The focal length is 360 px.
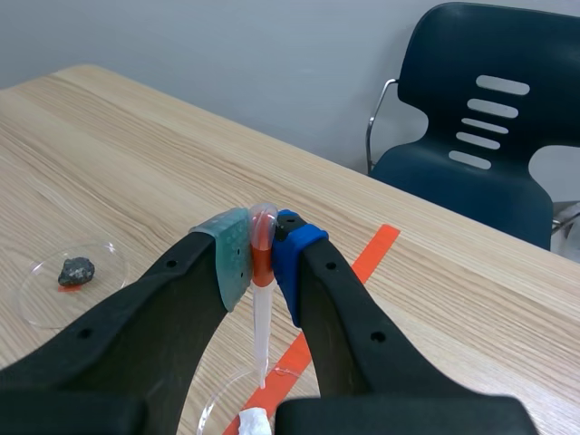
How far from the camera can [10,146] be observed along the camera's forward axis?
47.5 centimetres

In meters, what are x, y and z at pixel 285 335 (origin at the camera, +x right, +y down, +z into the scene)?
(-0.008, 0.097, 0.288)

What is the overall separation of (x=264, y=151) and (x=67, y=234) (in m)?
0.25

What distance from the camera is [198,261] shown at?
0.09 m

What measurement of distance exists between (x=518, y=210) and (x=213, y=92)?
2.844 ft

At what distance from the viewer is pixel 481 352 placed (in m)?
0.28

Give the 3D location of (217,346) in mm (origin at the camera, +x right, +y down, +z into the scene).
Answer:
(-63, 106, 285)

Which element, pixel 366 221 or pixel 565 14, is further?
pixel 565 14

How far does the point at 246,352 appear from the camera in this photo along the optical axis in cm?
28.2

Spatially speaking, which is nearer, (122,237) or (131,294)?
(131,294)

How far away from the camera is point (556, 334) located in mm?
297

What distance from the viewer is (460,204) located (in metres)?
0.82

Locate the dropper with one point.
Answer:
(262,317)

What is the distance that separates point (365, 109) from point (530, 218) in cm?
49.5

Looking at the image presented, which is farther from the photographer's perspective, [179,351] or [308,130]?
[308,130]

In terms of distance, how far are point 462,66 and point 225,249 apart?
84.4 cm

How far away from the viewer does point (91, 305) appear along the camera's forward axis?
12.08 inches

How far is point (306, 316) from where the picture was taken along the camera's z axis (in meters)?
0.09
